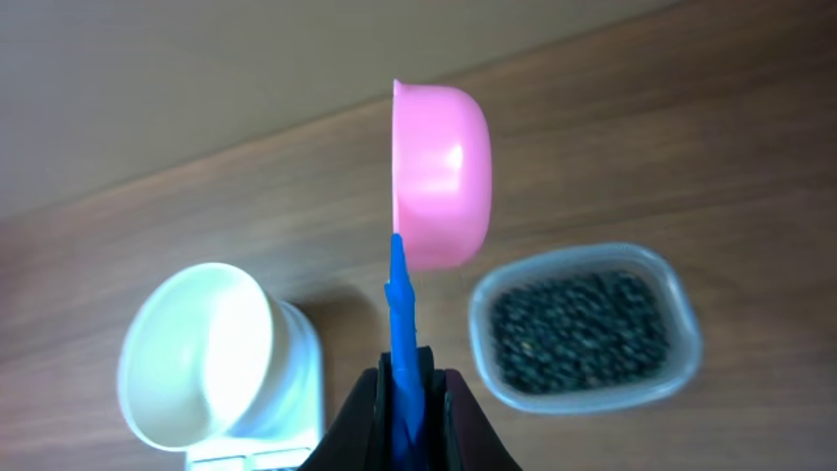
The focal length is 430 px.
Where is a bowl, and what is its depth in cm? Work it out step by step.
Location: (589, 259)
Endpoints: (474, 352), (691, 309)
Apparent size = sqrt((691 - 474)^2 + (352 - 309)^2) = 221 px
Physical size ≈ 16.1 cm
Depth = focal length * physical size / apparent size = 430 * 16.1 / 221 = 31.3 cm
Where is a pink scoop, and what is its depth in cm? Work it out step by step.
Location: (440, 128)
Endpoints: (392, 175), (491, 175)
Apparent size = 491 - 392 = 99 px
Physical size ≈ 3.3 cm
Depth = focal length * physical size / apparent size = 430 * 3.3 / 99 = 14.3 cm
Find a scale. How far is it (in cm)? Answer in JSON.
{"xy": [277, 452], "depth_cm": 40.8}
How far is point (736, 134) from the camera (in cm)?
41.1
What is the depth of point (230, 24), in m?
0.450
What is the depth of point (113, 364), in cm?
54.4
